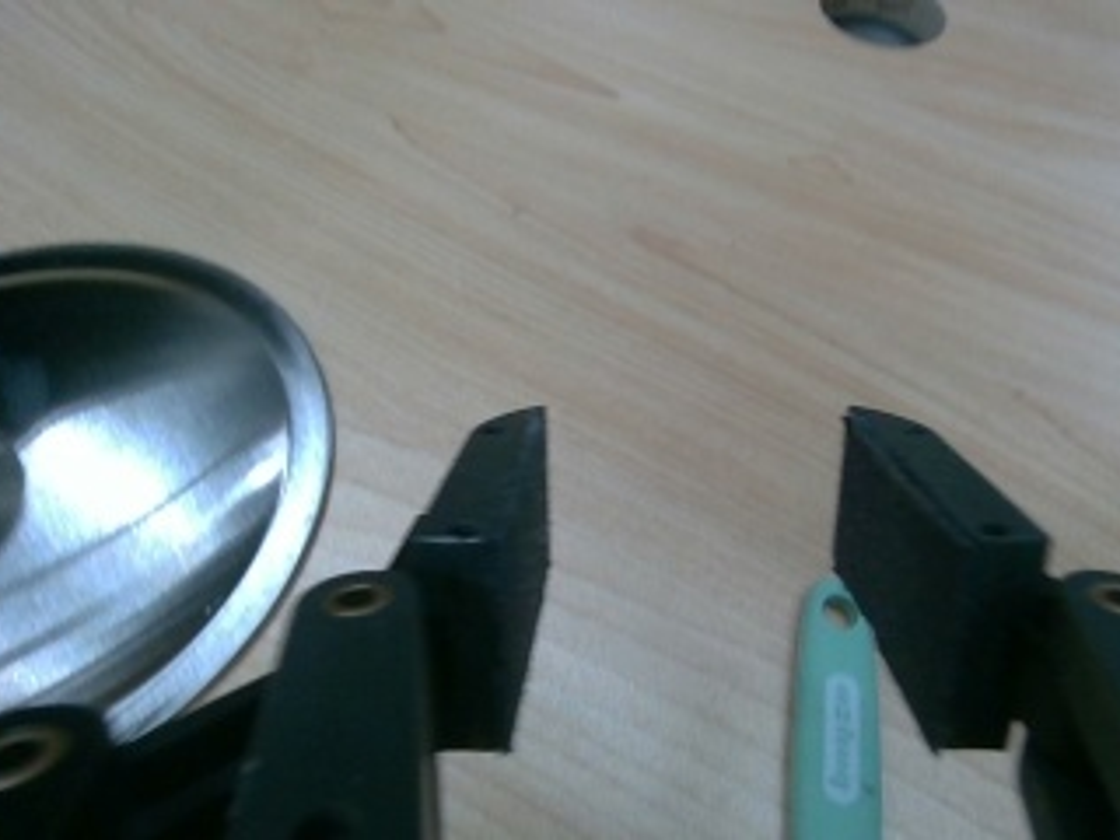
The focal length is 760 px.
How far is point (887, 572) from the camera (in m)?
0.088
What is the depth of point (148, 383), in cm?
19.1
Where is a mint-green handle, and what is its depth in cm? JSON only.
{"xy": [838, 712], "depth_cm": 15.5}
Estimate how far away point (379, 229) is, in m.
0.223
